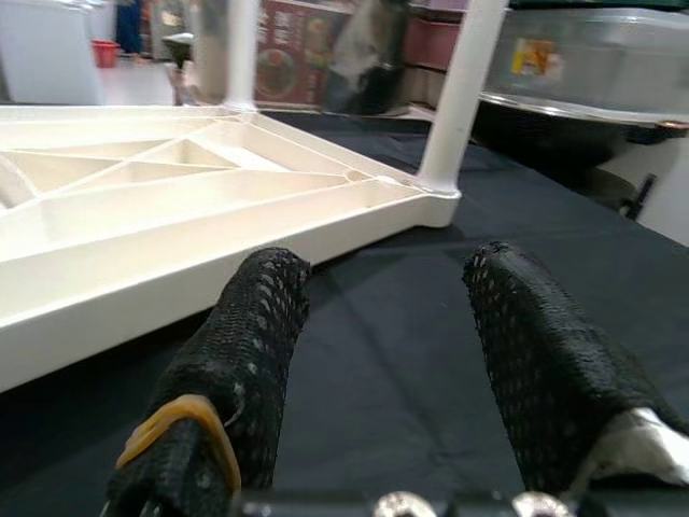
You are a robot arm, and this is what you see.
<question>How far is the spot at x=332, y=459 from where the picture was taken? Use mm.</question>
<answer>184 millimeters</answer>
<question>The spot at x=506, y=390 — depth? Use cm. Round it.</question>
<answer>8 centimeters</answer>
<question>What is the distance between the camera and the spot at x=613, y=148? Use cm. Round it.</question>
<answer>78 centimeters</answer>
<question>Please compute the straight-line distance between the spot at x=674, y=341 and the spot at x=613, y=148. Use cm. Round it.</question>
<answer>61 centimeters</answer>
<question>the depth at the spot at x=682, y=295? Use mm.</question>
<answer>361 millimeters</answer>
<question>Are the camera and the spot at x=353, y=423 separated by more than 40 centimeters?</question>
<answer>No</answer>
